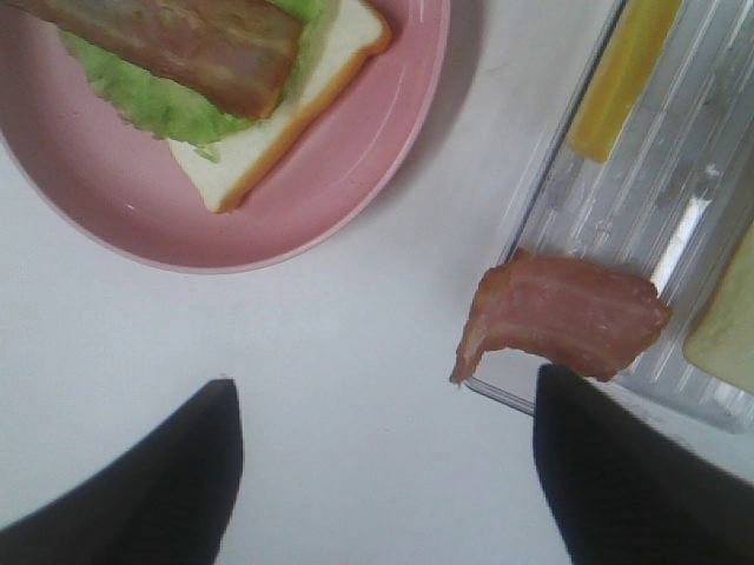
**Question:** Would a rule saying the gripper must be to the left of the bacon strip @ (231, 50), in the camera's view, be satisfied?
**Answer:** No.

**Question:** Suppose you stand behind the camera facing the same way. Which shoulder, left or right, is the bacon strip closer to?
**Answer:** Left.

